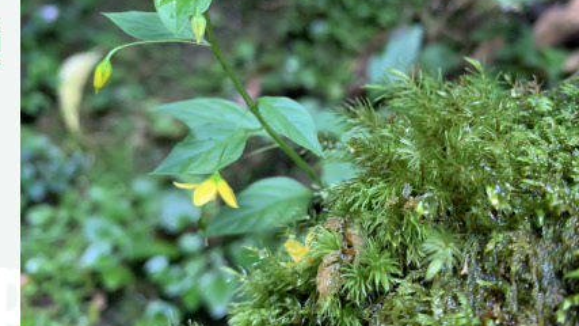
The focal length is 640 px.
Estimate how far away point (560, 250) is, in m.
0.144
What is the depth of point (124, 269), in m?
0.312
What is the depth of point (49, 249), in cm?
31.8
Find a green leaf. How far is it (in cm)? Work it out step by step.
Location: (208, 135)
Edge pixels: (153, 171), (250, 112)
Size in pixels = sqrt((250 - 153)**2 + (171 - 112)**2) = 114 px
True size ~ 3.2 cm
Distance = focal length * true size / size in pixels = 640 * 3.2 / 114 = 18.0 cm
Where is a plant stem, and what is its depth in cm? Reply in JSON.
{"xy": [235, 80], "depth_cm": 16.6}
